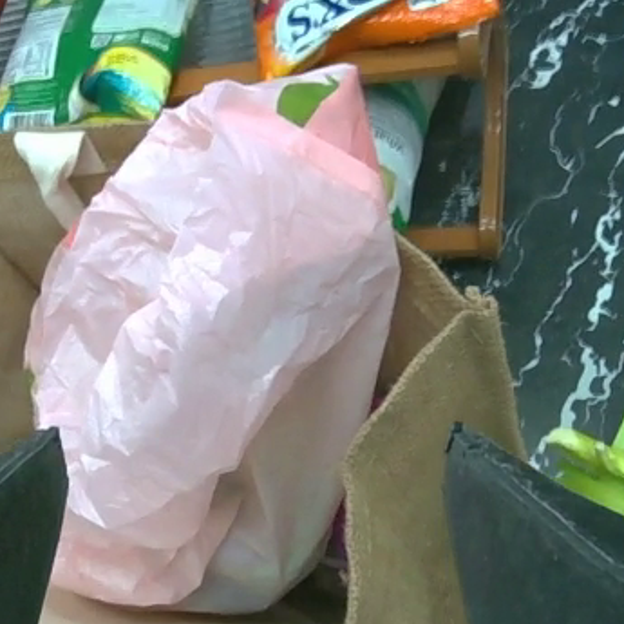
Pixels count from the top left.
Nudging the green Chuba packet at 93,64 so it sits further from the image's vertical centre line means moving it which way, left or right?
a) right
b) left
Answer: b) left
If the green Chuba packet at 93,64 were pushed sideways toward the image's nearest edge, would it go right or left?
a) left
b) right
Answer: a) left
